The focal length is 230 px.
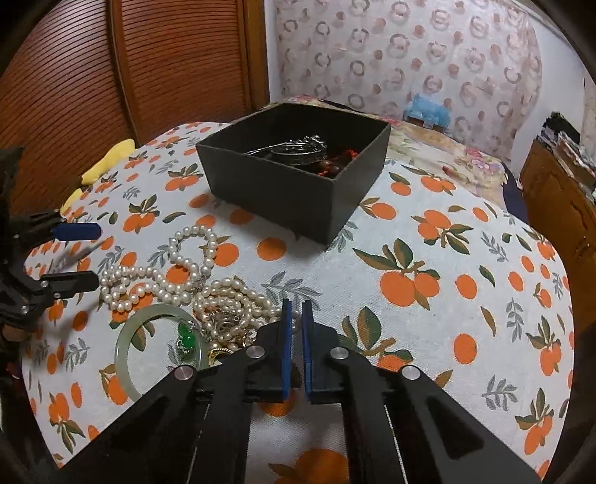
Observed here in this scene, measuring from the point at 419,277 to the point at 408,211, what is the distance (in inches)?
2.73

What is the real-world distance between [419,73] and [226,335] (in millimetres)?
2085

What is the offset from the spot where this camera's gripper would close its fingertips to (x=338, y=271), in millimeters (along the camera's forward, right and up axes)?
(23, 27, 23)

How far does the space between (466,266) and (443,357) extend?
0.080 metres

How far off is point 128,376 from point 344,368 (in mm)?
139

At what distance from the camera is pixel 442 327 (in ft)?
0.394

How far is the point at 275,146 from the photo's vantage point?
0.789 ft

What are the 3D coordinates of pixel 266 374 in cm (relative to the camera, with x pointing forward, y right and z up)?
(7.3, -1.1, -4.4)

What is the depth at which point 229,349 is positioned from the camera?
0.116 meters

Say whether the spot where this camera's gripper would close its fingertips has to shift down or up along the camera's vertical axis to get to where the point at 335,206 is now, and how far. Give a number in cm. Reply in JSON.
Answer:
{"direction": "up", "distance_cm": 6.4}

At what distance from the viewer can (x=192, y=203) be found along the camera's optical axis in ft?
0.677

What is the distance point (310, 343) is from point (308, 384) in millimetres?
20

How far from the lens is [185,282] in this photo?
5.90 inches

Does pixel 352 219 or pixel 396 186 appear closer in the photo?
pixel 352 219

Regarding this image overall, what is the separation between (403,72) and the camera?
127.3 cm

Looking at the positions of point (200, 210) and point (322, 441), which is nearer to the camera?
point (322, 441)

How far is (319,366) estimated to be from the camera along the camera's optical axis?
0.077 meters

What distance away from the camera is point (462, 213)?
0.599 feet

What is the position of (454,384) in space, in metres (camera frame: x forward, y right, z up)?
(0.096, 0.095, -0.080)

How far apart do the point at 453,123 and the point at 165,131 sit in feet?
6.586

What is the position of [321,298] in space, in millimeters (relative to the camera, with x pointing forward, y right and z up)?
(140, 15, -29)

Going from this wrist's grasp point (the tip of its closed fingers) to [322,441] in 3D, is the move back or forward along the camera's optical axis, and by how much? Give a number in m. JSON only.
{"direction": "back", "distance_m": 0.042}

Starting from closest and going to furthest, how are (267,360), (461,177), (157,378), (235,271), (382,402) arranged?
(382,402) < (267,360) < (157,378) < (235,271) < (461,177)

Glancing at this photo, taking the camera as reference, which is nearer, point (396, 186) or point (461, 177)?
point (396, 186)

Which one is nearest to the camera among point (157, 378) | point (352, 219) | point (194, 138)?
point (157, 378)

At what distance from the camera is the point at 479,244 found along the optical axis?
0.158m

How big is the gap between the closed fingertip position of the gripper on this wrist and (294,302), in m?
0.012
